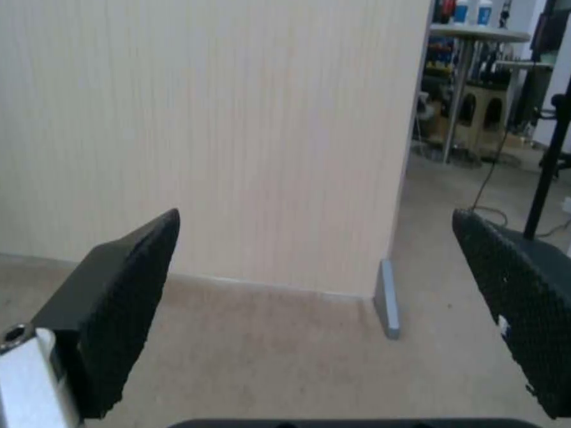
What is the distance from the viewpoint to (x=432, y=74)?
292.3 cm

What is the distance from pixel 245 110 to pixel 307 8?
0.227 m

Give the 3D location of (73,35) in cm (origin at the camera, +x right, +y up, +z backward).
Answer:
(-49.6, 31.4, -73.3)

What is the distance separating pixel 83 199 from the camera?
0.878 m

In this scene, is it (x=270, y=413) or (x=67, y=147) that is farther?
(x=67, y=147)

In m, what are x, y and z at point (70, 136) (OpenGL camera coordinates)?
(-0.562, 0.152, -0.819)

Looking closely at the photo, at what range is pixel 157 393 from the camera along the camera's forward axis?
0.624 metres

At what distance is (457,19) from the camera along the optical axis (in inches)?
88.09

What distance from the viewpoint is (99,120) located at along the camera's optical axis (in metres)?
0.801

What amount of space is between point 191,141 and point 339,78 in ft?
1.273

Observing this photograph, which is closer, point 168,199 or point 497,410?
point 497,410

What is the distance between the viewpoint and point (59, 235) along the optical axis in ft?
3.017

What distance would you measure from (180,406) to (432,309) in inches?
28.90

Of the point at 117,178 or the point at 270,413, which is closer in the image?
the point at 270,413

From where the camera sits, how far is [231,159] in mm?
823

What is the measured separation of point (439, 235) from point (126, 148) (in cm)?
123.8

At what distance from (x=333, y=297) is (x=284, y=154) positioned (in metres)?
0.361

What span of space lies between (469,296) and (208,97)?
0.934 m

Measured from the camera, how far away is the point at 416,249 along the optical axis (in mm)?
1239

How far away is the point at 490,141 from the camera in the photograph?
3006mm

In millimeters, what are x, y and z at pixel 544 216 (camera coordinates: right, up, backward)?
(1475, -11, -1750)
